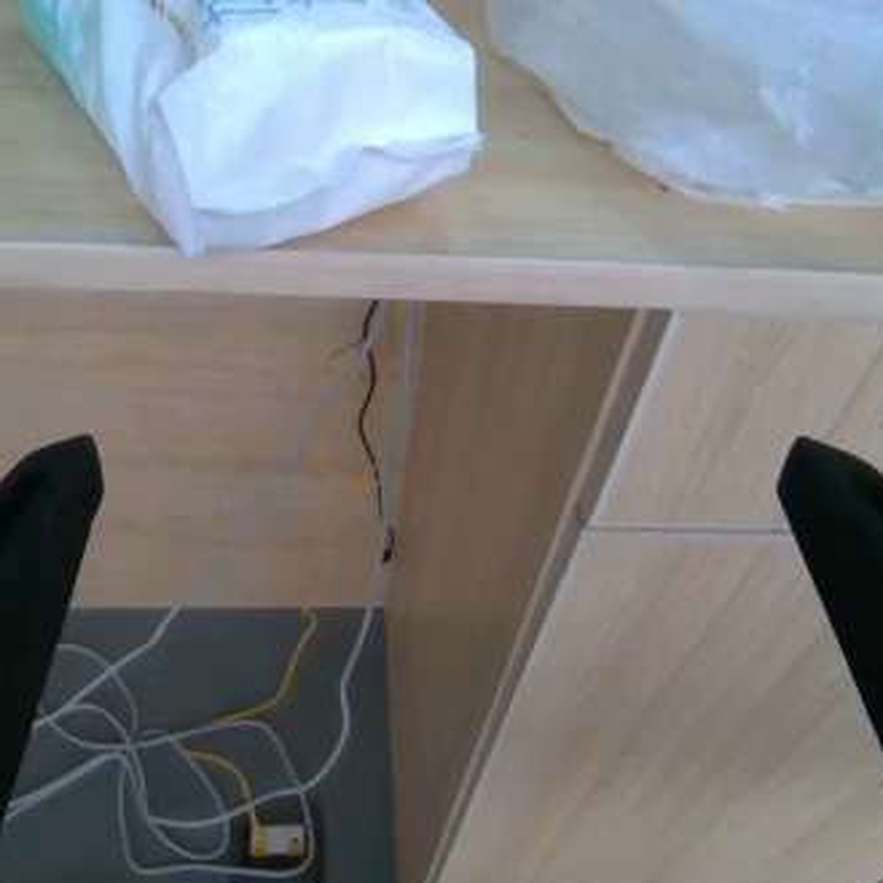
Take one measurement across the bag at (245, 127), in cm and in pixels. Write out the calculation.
True size ≈ 12.9 cm
Opposite edges: (100, 127), (476, 127)
Size in the image = 476 − 100 = 376 px
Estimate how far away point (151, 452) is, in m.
1.066
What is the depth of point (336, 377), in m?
0.979
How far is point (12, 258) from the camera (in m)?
0.301
